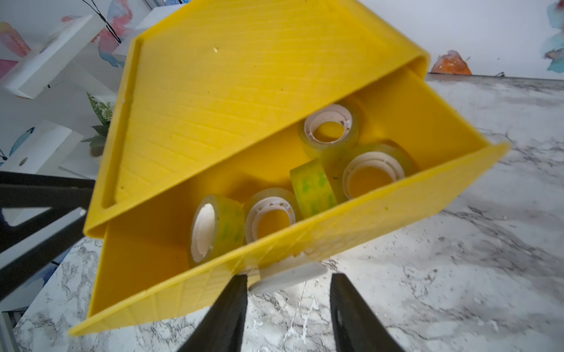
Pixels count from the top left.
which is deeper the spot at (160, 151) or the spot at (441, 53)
The spot at (441, 53).

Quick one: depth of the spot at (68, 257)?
Approximately 0.430 meters.

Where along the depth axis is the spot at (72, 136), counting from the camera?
Approximately 0.310 meters.

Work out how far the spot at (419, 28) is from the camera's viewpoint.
Approximately 0.319 meters.

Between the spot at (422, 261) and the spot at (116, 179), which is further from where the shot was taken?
The spot at (422, 261).

